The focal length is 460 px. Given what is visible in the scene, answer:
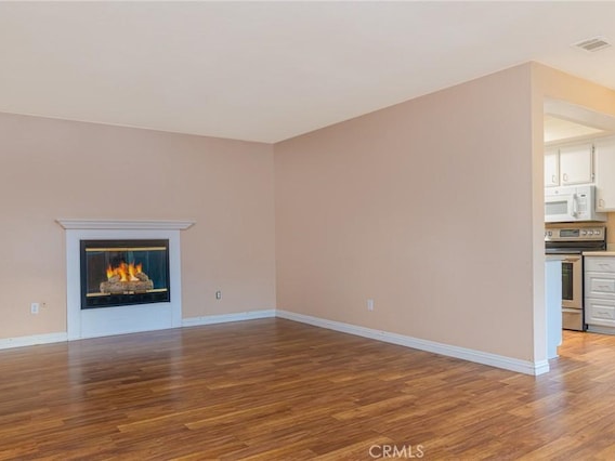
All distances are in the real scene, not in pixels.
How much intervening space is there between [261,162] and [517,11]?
438 centimetres

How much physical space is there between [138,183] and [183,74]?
2.30m

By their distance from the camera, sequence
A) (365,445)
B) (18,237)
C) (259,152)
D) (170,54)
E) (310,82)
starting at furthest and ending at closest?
(259,152), (18,237), (310,82), (170,54), (365,445)

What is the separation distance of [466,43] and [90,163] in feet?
14.1

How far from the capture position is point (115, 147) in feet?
18.4

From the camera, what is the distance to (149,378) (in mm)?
3744

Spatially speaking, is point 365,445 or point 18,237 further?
point 18,237

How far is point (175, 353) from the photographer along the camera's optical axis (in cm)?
458

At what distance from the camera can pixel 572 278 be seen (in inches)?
219

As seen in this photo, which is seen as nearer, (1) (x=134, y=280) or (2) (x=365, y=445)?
(2) (x=365, y=445)

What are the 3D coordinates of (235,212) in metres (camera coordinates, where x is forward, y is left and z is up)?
(6.56, 1.03, 0.26)

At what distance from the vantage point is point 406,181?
487 centimetres

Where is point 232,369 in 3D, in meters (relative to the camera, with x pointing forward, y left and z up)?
(4.01, 0.66, -1.21)

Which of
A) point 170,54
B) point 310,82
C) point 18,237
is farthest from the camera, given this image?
point 18,237

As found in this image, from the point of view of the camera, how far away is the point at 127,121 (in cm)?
543

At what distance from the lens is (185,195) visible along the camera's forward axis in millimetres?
6137

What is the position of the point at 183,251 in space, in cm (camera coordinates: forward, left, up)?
(608, 165, -28)

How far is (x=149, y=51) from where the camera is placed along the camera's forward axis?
3.39 metres

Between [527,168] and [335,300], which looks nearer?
[527,168]

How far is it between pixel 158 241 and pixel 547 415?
462cm

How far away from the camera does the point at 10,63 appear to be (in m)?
3.56

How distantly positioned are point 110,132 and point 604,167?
5946 mm

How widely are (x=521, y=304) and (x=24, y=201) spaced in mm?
5118
